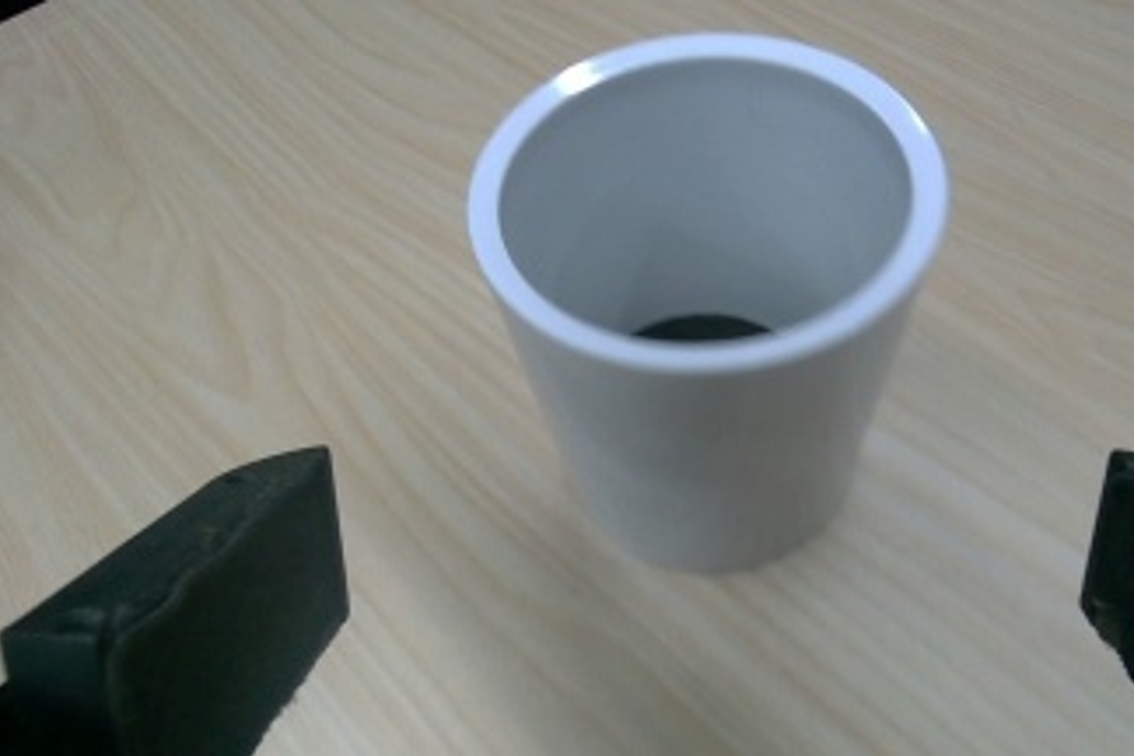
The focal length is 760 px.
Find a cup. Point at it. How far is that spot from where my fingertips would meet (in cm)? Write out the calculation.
Where the fingertips would meet: at (702, 463), depth ≈ 11.2 cm
Cup: at (708, 299), depth ≈ 20.7 cm
Forward = object depth - fingertip depth = 20.7 - 11.2 = 9.5 cm
Right of the fingertips ≈ 0.9 cm
Down from the fingertips ≈ -3.9 cm
Straight-line distance = sqrt(forward^2 + right^2 + down^2) = sqrt(9.5^2 + 0.9^2 + (-3.9)^2) = 10.3 cm
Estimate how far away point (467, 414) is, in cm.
23.1
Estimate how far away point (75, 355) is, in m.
0.259
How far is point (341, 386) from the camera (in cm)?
24.1
